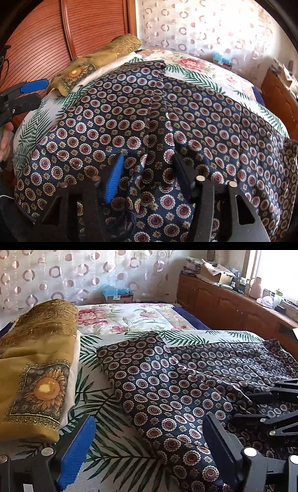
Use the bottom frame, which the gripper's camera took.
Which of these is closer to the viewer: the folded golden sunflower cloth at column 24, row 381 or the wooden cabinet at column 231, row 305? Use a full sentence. Checking the folded golden sunflower cloth at column 24, row 381 against the wooden cabinet at column 231, row 305, the one with less depth is the folded golden sunflower cloth.
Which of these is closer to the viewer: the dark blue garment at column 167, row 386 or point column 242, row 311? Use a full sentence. Checking the dark blue garment at column 167, row 386 against point column 242, row 311, the one with less depth is the dark blue garment at column 167, row 386.
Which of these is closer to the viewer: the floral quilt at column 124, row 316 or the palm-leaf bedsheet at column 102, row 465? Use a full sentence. Checking the floral quilt at column 124, row 316 against the palm-leaf bedsheet at column 102, row 465, the one with less depth is the palm-leaf bedsheet.
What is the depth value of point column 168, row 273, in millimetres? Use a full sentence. From the lens, point column 168, row 273 is about 1913 mm away.
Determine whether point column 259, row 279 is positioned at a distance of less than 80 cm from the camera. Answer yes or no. no
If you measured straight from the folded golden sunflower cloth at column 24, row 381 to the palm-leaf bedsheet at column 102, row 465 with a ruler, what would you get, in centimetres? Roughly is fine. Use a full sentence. The distance from the folded golden sunflower cloth at column 24, row 381 to the palm-leaf bedsheet at column 102, row 465 is 13 cm.
